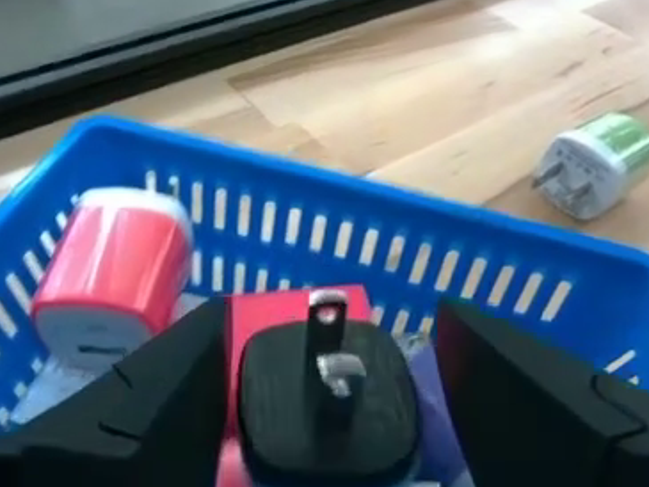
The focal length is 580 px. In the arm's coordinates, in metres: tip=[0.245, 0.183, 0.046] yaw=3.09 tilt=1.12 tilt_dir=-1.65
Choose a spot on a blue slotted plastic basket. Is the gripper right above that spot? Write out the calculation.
Blue slotted plastic basket: pixel (548, 255)
Where the gripper would land: (309, 453)
Gap right in the picture ~ 0.055 m
Gap up in the picture ~ 0.028 m
Picture right, in the arm's axes = (cos(yaw), sin(yaw)) = (cos(3.09), sin(3.09)) = (-0.999, 0.052)
Picture up, in the arm's axes = (-sin(yaw), cos(yaw)) = (-0.052, -0.999)
Move = gap right * picture right + gap up * picture up = 0.055 * (-0.999, 0.052) + 0.028 * (-0.052, -0.999) = (-0.056, -0.025) m
Goal = tip + move = (0.245, 0.183) + (-0.056, -0.025) = (0.189, 0.158) m
Distance to move = sqrt((-0.056)**2 + (-0.025)**2) = 0.061 m
Lined up (within 0.02 m)? 0.061 >= 0.02, so no
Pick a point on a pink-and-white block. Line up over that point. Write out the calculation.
Pink-and-white block: pixel (107, 276)
Where the gripper would land: (309, 453)
Gap right in the picture ~ -0.048 m
Gap up in the picture ~ 0.015 m
Picture right, in the arm's axes = (cos(yaw), sin(yaw)) = (cos(3.09), sin(3.09)) = (-0.999, 0.052)
Picture up, in the arm's axes = (-sin(yaw), cos(yaw)) = (-0.052, -0.999)
Move = gap right * picture right + gap up * picture up = -0.048 * (-0.999, 0.052) + 0.015 * (-0.052, -0.999) = (0.047, -0.017) m
Goal = tip + move = (0.245, 0.183) + (0.047, -0.017) = (0.292, 0.166) m
Distance to move = sqrt(0.047**2 + (-0.017)**2) = 0.050 m
Lined up before the move (within 0.02 m)? 0.050 >= 0.02, so no
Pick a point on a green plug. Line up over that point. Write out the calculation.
Green plug: pixel (596, 160)
Where the gripper would land: (309, 453)
Gap right in the picture ~ 0.104 m
Gap up in the picture ~ 0.097 m
Picture right, in the arm's axes = (cos(yaw), sin(yaw)) = (cos(3.09), sin(3.09)) = (-0.999, 0.052)
Picture up, in the arm's axes = (-sin(yaw), cos(yaw)) = (-0.052, -0.999)
Move = gap right * picture right + gap up * picture up = 0.104 * (-0.999, 0.052) + 0.097 * (-0.052, -0.999) = (-0.109, -0.091) m
Goal = tip + move = (0.245, 0.183) + (-0.109, -0.091) = (0.136, 0.092) m
Distance to move = sqrt((-0.109)**2 + (-0.091)**2) = 0.142 m
Lined up before the move (within 0.02 m)? 0.142 >= 0.02, so no
